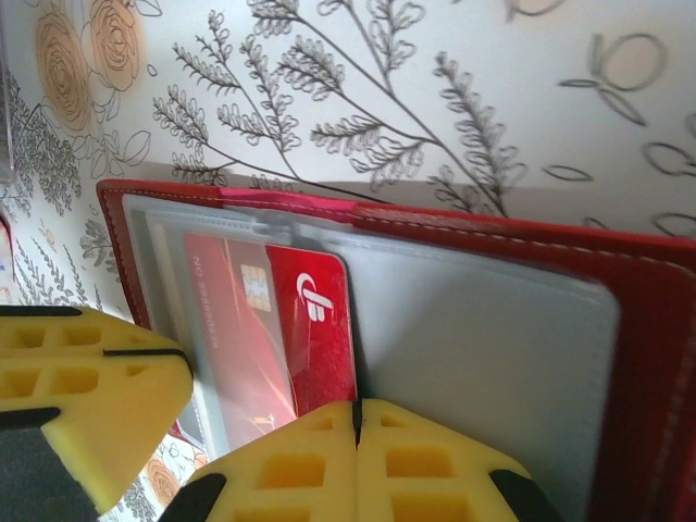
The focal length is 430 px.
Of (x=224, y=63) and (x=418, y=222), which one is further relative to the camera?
(x=224, y=63)

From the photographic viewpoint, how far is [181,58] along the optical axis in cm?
10.9

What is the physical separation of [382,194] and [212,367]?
0.252ft

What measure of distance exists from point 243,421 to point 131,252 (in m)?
0.07

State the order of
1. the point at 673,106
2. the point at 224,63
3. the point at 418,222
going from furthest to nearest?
the point at 224,63
the point at 418,222
the point at 673,106

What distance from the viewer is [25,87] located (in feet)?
0.56

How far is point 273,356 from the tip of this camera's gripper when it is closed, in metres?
0.03

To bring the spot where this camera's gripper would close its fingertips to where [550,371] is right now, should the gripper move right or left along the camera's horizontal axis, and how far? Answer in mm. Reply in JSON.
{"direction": "right", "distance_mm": 29}

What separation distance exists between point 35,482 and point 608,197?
13.1 centimetres

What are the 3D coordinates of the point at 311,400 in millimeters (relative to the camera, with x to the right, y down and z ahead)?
(-9, 33, 100)

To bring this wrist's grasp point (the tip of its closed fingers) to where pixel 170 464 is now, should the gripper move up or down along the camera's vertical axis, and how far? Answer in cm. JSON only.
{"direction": "down", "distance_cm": 6.1}

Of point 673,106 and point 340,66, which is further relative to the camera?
point 340,66

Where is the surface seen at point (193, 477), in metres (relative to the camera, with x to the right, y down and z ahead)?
(-0.023, 0.032, 0.062)

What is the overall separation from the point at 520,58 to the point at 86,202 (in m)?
0.17

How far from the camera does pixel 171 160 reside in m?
0.12

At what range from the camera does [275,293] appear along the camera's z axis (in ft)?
0.32

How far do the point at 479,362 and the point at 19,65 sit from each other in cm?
20.8

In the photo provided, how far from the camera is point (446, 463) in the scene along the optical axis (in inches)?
2.73

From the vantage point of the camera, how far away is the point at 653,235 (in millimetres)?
59

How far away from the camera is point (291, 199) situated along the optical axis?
95 millimetres

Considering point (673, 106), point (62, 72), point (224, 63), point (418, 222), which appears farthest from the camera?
point (62, 72)

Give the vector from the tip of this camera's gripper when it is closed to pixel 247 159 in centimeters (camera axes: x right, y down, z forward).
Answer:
(-2.7, -6.1, 1.2)

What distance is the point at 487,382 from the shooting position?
7.1cm

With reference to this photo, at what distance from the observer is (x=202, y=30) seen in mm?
101

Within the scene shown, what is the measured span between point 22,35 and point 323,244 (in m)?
0.16

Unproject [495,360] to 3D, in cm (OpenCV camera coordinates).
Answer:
(2.4, 1.6, 6.9)

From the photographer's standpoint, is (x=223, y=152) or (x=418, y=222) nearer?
(x=418, y=222)
